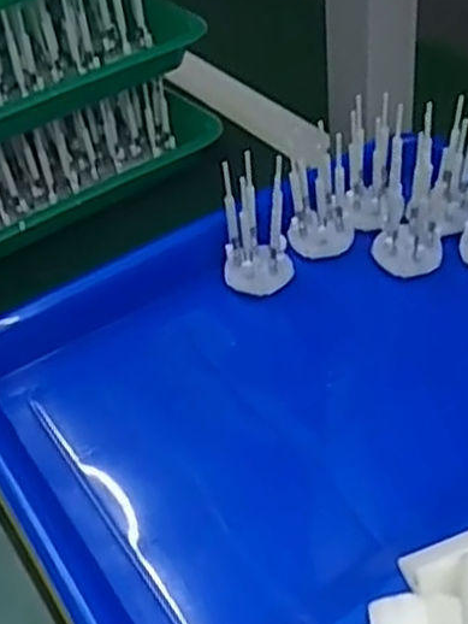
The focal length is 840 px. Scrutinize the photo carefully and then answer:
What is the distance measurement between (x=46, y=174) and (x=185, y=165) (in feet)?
0.326

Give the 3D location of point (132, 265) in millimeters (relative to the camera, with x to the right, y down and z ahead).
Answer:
(-56, -26, 462)

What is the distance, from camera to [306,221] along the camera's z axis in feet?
1.606

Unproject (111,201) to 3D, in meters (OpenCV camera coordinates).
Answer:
(-0.085, -0.076, 0.581)

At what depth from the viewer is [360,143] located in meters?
0.492

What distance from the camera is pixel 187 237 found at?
18.49 inches

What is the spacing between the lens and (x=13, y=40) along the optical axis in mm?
523

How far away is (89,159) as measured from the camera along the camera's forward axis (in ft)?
1.988

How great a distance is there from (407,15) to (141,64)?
0.171 metres

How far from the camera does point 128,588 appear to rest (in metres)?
0.342

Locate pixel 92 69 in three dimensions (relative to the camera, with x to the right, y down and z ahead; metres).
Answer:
(-0.092, -0.157, 0.545)

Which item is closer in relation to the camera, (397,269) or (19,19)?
(397,269)

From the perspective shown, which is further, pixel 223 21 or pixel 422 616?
pixel 223 21

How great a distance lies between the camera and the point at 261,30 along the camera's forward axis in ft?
4.255

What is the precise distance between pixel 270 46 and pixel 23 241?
0.847m

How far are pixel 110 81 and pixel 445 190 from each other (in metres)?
0.227

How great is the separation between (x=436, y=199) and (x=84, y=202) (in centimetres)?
23.7

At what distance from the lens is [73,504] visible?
38.4cm

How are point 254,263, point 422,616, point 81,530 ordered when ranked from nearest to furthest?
1. point 422,616
2. point 81,530
3. point 254,263

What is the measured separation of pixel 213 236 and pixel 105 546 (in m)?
0.187

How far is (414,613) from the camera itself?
28.7cm

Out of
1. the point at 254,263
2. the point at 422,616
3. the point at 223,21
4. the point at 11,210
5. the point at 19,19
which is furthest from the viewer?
the point at 223,21

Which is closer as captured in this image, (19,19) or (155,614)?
(155,614)
